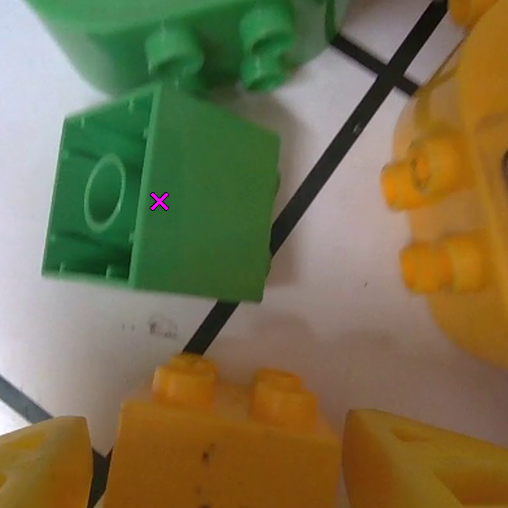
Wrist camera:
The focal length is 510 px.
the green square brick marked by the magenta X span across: 0.04 meters
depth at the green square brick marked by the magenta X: 0.08 meters
